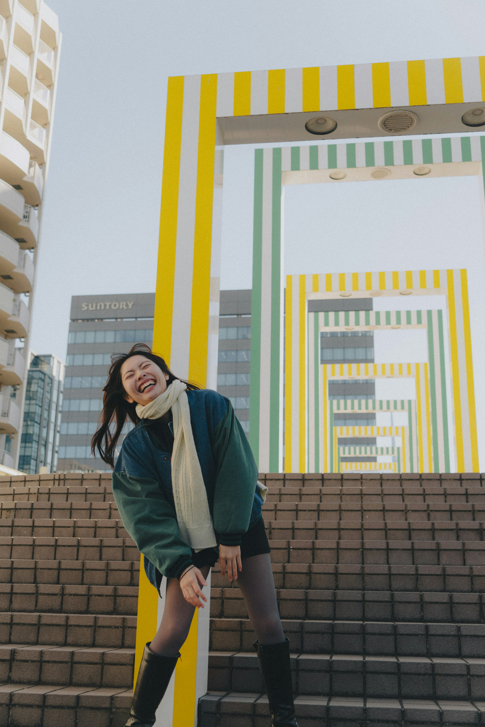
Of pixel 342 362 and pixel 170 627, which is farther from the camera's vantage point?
pixel 342 362

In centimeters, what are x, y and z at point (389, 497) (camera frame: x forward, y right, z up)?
(518, 123, -112)

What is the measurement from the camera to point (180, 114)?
3650 millimetres

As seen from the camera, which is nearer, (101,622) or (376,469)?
(101,622)

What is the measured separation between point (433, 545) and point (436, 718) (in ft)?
4.35

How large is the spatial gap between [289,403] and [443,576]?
6730mm

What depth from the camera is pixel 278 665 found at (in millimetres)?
2260

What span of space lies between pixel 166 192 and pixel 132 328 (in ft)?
221

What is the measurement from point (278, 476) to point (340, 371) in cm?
1243

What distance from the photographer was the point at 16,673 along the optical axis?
3.25 meters

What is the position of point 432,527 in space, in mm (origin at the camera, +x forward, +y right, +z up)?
(4277, 1308, -1135)

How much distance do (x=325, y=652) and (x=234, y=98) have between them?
316 cm

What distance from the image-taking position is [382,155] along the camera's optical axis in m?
9.73

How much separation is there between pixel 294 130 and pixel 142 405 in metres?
2.17

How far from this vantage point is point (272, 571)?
9.53ft

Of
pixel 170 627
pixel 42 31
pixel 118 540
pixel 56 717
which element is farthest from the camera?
pixel 42 31

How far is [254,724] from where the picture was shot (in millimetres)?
2807

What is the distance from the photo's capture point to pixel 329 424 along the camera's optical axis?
2119cm

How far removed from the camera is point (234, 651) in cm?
336

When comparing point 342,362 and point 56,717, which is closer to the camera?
point 56,717

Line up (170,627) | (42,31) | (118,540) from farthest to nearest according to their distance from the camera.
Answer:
(42,31) → (118,540) → (170,627)

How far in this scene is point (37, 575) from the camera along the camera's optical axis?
13.2ft

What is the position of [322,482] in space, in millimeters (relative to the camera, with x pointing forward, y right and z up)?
(5602, 726, -1078)
